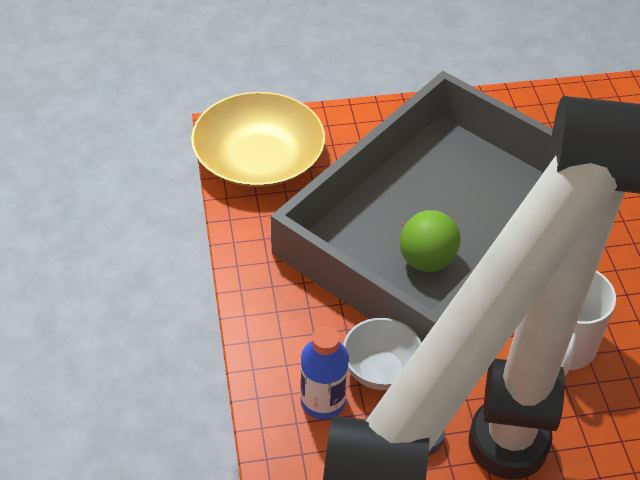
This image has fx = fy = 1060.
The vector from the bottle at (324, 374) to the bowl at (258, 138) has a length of 1.6 feet.
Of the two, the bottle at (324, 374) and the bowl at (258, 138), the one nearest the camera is the bottle.
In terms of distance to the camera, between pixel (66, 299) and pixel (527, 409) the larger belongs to pixel (66, 299).
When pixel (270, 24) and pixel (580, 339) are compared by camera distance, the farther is pixel (270, 24).
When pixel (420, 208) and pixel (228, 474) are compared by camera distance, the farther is pixel (228, 474).
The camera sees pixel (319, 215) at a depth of 4.8 feet.
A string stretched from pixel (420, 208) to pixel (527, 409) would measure 1.4 feet.
